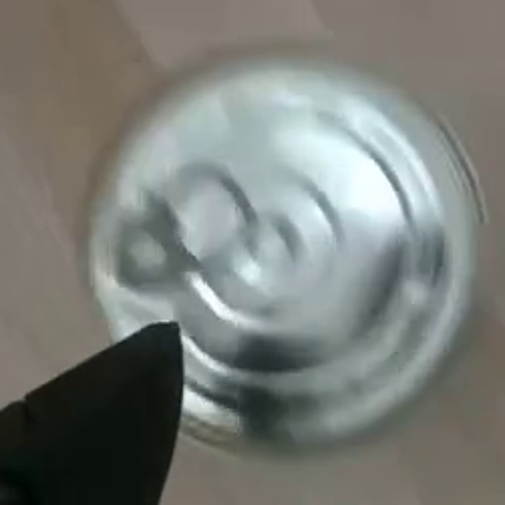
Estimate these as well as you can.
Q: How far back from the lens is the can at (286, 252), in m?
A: 0.173 metres
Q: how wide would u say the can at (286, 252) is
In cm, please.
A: 10.5 centimetres
